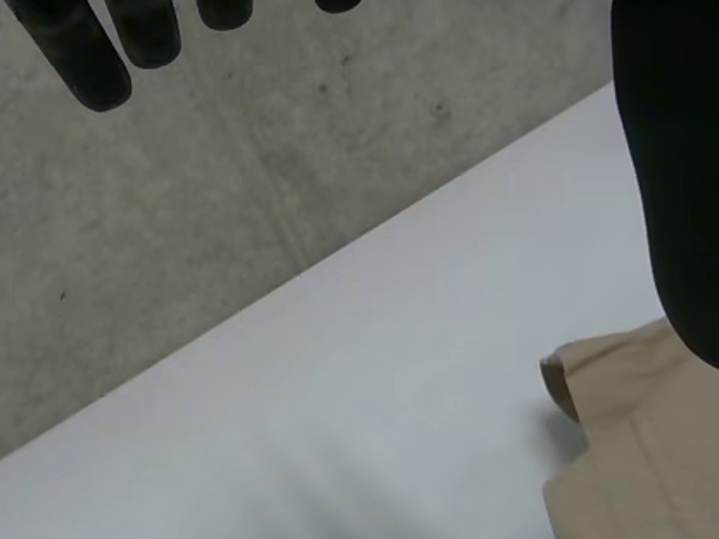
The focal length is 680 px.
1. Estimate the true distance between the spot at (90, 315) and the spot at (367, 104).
33.9 cm
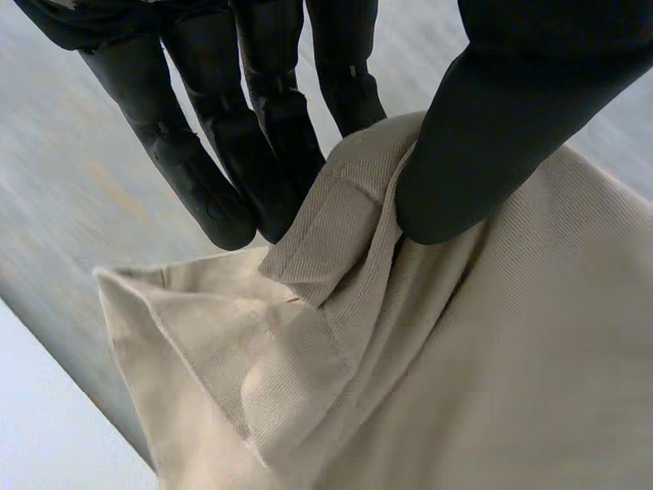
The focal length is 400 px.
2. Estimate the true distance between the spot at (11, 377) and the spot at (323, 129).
55.1 cm
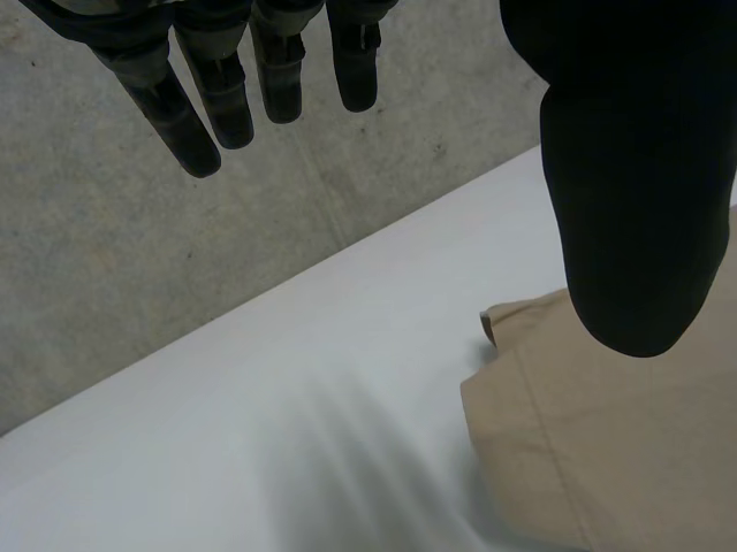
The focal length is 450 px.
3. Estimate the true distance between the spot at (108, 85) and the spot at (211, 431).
43.4 cm
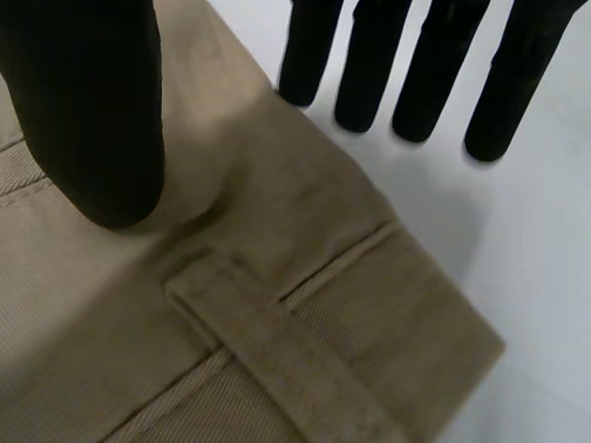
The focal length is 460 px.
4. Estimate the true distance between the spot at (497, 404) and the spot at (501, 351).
1.7 cm
